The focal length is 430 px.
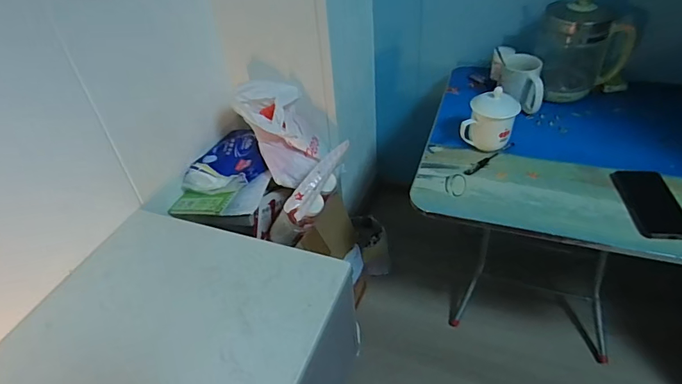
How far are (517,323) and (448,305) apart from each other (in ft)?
0.637

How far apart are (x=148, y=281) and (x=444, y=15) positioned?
101.2 centimetres

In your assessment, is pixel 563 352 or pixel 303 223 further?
pixel 563 352

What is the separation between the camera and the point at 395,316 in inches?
50.34

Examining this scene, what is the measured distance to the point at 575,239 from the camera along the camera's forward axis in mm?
747

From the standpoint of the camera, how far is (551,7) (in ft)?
3.332

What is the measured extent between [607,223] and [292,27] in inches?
31.48

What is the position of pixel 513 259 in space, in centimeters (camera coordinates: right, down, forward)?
(54.8, 21.5, 137.5)

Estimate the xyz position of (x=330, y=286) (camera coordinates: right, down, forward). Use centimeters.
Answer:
(-1.9, 17.0, 78.0)

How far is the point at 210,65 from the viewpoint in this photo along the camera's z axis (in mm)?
1104

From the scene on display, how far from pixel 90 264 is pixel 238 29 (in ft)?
2.125

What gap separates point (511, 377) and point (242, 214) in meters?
0.825

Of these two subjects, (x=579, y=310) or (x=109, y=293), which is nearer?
(x=109, y=293)

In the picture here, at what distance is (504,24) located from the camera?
1.153 meters

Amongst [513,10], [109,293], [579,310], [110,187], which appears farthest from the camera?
[579,310]

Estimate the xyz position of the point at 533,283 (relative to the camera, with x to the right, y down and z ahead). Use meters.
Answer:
(0.591, 0.280, 1.330)

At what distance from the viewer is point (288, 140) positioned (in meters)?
1.077

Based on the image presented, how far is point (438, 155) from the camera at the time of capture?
94.3 centimetres

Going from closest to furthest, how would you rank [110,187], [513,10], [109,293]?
1. [109,293]
2. [110,187]
3. [513,10]

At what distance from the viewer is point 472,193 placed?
2.762ft

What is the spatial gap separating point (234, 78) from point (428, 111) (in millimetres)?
614

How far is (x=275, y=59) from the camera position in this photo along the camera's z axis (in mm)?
1123

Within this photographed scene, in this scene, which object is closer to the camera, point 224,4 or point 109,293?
point 109,293
